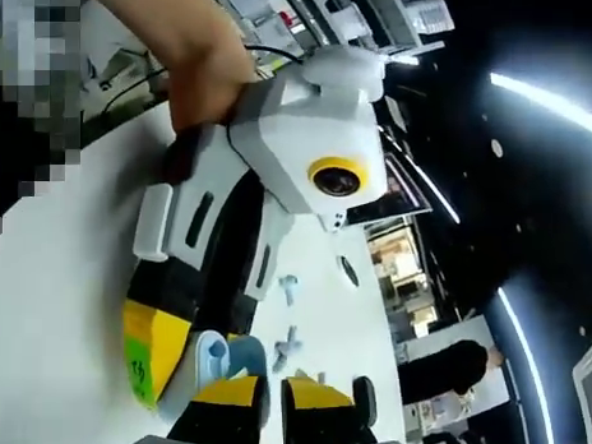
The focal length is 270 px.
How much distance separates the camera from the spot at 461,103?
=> 2.798 m
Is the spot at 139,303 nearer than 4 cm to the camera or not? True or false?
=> False
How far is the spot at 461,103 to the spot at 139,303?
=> 3.864 m
